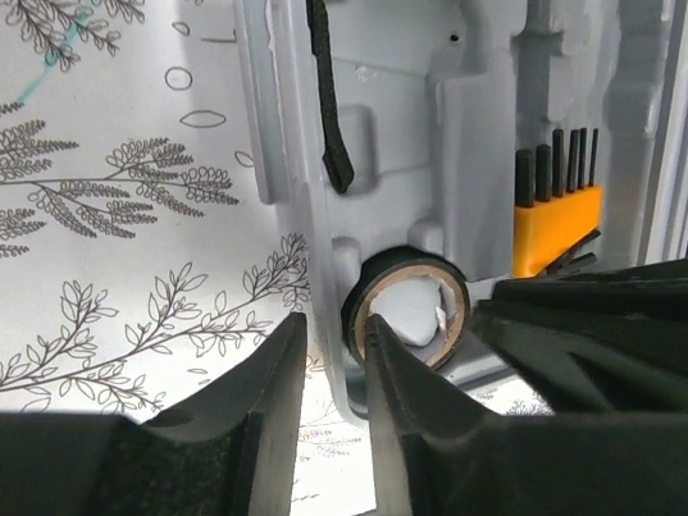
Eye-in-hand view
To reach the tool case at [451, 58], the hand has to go right.
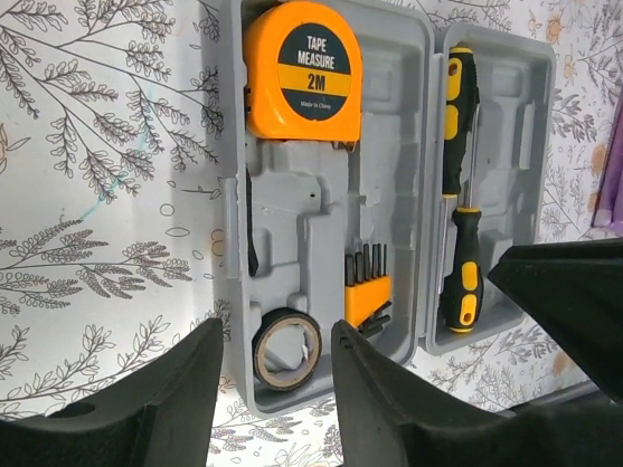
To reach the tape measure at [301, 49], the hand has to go right.
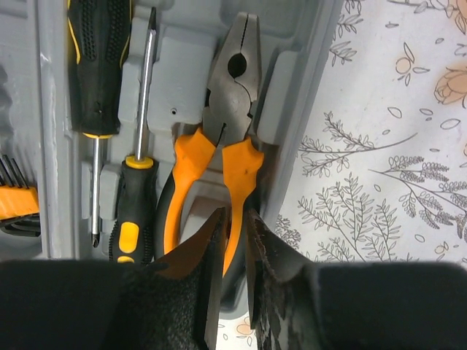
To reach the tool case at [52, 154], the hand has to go left.
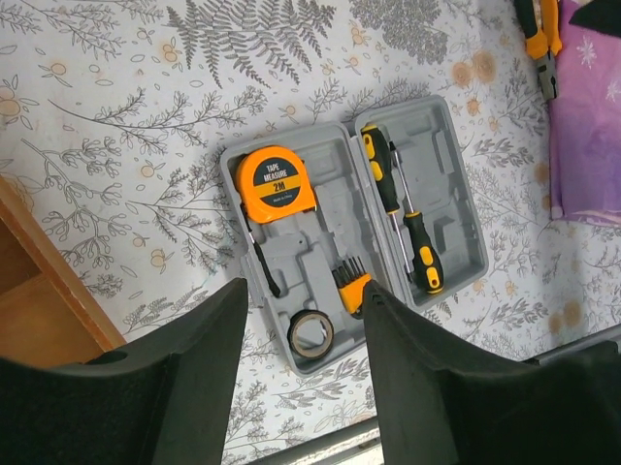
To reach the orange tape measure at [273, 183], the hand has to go left.
